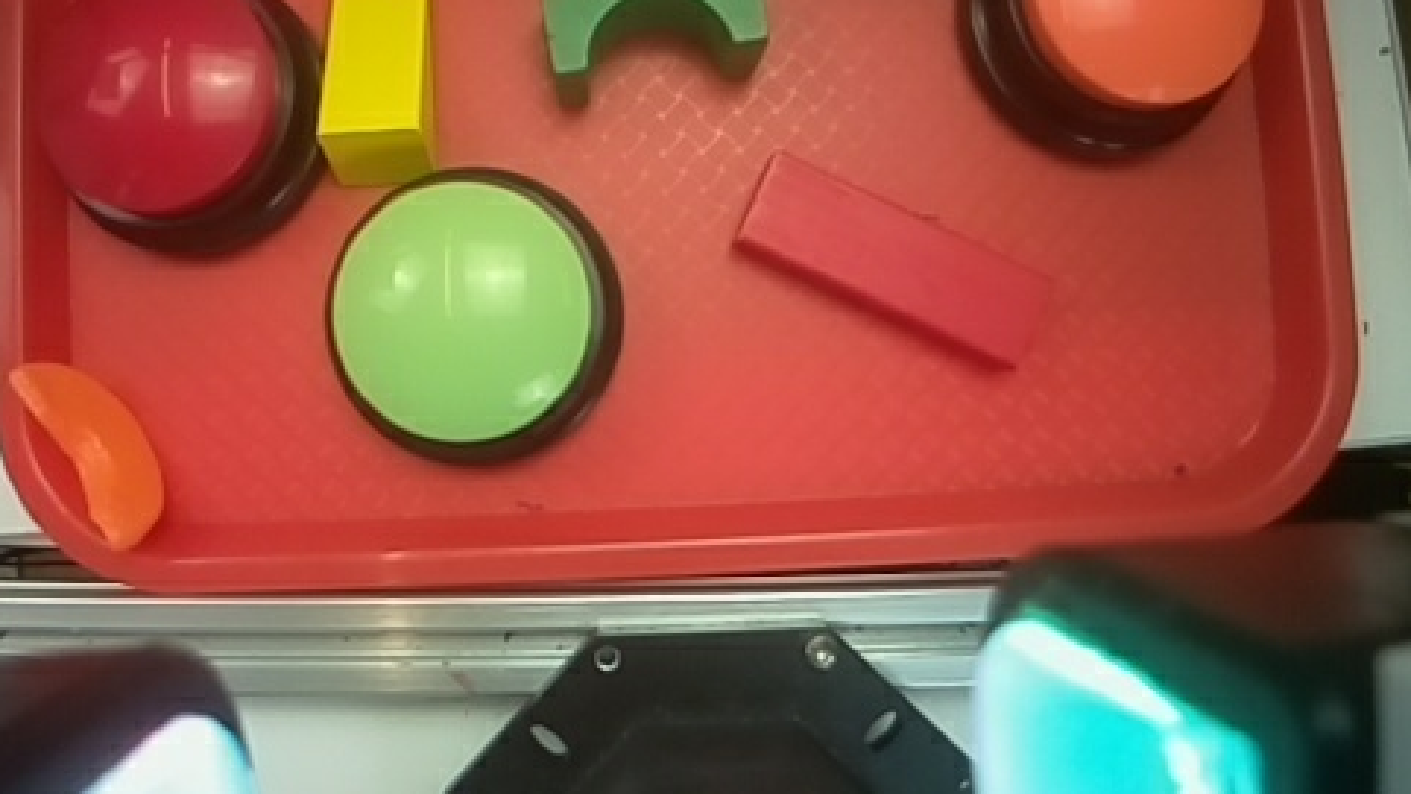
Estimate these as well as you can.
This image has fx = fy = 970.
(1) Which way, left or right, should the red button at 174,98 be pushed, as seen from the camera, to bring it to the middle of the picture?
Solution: right
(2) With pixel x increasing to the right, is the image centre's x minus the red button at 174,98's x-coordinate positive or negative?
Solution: positive
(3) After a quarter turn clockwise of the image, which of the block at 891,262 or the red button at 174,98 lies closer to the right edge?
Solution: the red button
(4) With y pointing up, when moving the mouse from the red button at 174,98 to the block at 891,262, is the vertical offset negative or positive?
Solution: negative
